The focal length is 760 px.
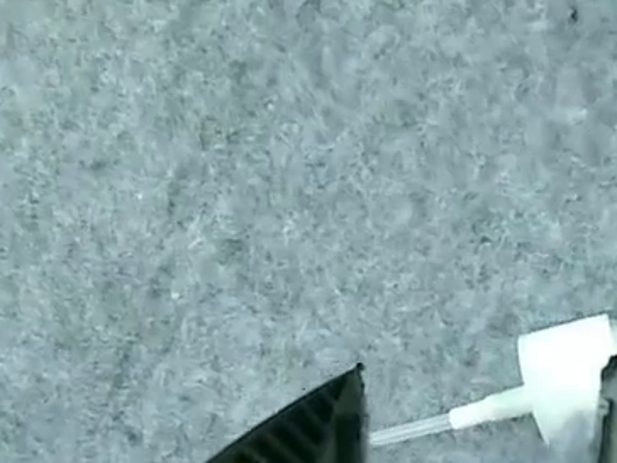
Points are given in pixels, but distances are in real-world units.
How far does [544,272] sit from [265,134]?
0.195ft

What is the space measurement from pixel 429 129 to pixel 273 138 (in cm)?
3.1

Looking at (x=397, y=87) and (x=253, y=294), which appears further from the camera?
(x=253, y=294)

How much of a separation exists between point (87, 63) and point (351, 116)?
55 millimetres

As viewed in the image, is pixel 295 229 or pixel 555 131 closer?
pixel 555 131

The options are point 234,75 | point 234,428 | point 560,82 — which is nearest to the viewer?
point 560,82

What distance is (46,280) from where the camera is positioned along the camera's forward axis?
18.3cm

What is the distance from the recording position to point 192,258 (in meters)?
0.166

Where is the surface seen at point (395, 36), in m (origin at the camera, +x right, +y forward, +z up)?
(0.015, 0.135, 0.034)

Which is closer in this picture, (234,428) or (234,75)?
(234,75)

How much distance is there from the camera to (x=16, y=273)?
0.186m

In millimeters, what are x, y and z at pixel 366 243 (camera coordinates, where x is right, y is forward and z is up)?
(11, 150, -2)

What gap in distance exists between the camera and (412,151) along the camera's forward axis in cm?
14.0

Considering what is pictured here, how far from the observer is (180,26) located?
0.149 meters

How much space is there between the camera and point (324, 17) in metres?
0.138

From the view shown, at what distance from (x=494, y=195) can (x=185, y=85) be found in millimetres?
63

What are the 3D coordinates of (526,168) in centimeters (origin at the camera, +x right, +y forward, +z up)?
(3.9, 13.3, 1.1)

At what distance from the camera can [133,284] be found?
0.572 feet

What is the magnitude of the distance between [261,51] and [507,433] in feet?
0.294

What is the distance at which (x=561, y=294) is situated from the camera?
0.138 metres

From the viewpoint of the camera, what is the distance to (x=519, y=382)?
14.8 centimetres

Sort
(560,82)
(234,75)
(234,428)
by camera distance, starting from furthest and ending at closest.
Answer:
(234,428) → (234,75) → (560,82)
